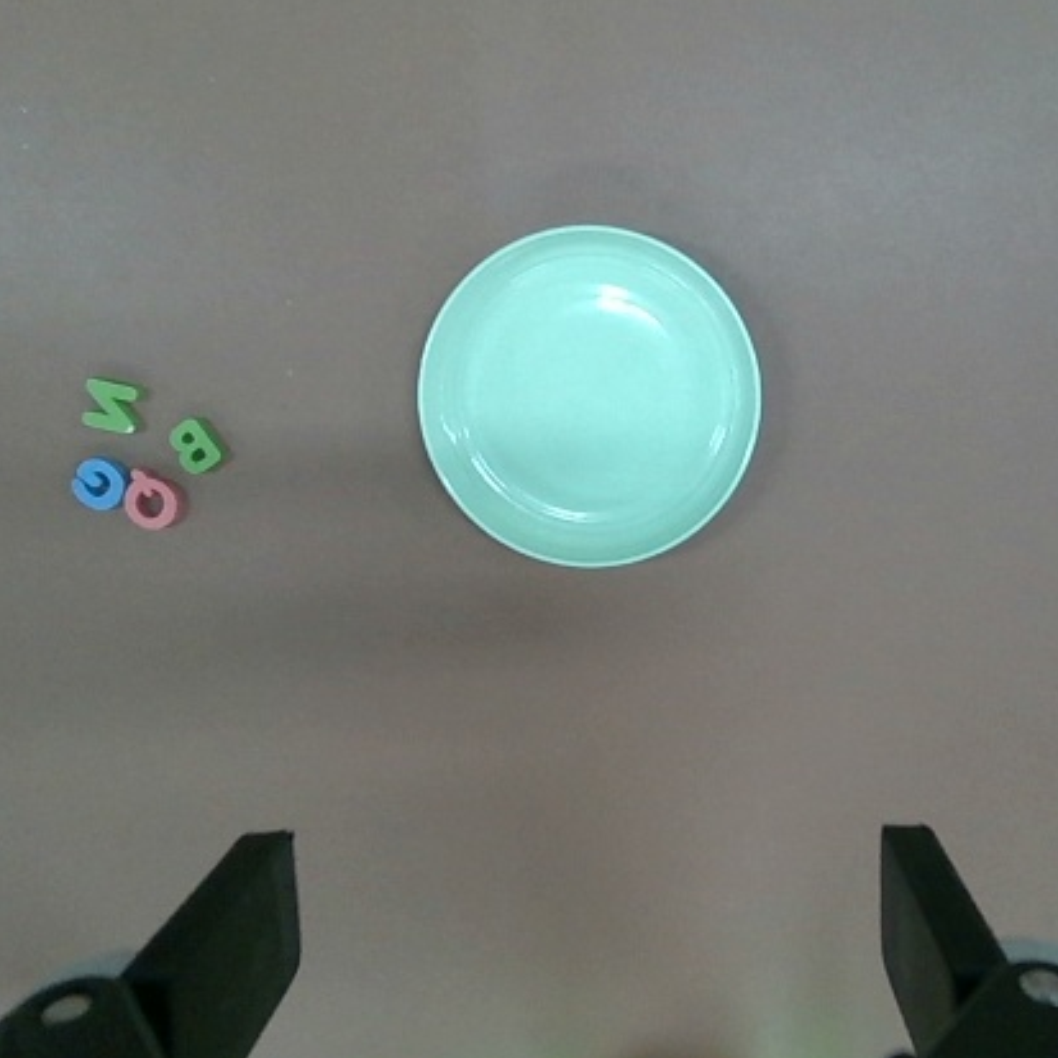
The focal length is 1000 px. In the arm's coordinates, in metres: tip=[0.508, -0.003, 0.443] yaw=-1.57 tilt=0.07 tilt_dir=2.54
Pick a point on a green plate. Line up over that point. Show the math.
Green plate: pixel (590, 395)
Spot straight below the gripper: (658, 456)
Offset right in the image ≈ -0.041 m
Offset up in the image ≈ 0.037 m
Image right, in the arm's axes = (cos(yaw), sin(yaw)) = (cos(-1.57), sin(-1.57)) = (0.001, -1.000)
Image up, in the arm's axes = (-sin(yaw), cos(yaw)) = (1.000, 0.001)
Move = offset right · image right + offset up · image up = -0.041 · (0.001, -1.000) + 0.037 · (1.000, 0.001) = (0.037, 0.041) m
Goal = tip + move = (0.508, -0.003) + (0.037, 0.041) = (0.545, 0.038) m
Distance to move = √(0.037² + 0.041²) = 0.055 m
Lined up already (within 0.02 m)? 0.055 ≥ 0.02, so no
